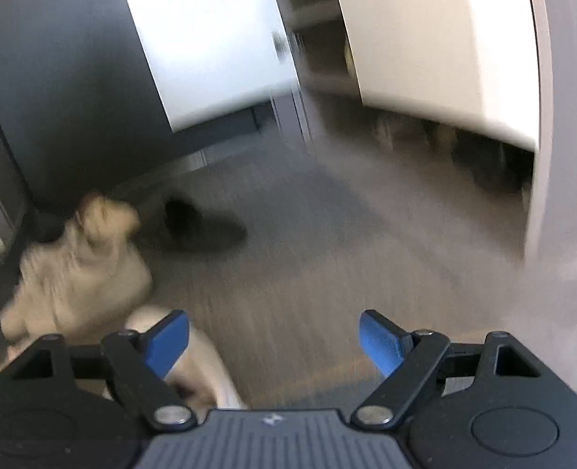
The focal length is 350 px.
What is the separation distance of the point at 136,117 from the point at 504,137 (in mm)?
1017

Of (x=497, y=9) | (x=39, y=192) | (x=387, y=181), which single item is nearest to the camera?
(x=497, y=9)

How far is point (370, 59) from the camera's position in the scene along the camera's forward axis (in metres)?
0.53

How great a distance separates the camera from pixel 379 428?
0.176 feet

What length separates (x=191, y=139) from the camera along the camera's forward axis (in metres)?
1.08

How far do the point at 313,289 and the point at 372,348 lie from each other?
35.0 centimetres

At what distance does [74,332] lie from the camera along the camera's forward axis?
0.48 meters

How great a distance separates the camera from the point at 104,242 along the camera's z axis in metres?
0.71

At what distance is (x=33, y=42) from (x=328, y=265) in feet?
3.70

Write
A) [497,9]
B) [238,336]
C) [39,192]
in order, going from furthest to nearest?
[39,192]
[238,336]
[497,9]

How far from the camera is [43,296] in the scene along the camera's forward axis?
502mm

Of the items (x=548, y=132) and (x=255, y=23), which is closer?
(x=548, y=132)

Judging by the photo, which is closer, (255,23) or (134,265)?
(134,265)

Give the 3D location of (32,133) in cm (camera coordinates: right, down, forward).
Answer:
(-84.2, -33.7, 88.0)

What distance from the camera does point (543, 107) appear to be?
0.905 ft

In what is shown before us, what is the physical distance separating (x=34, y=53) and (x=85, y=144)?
14.92 inches

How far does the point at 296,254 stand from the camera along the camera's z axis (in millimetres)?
550

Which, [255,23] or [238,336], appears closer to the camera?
[238,336]

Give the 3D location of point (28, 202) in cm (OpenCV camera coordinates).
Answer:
(-88.0, -11.2, 92.8)

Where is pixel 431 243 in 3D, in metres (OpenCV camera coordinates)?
(0.217, 0.013, 0.496)

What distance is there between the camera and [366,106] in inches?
39.13

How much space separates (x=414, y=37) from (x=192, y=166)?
0.85 metres

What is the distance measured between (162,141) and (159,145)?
13 millimetres
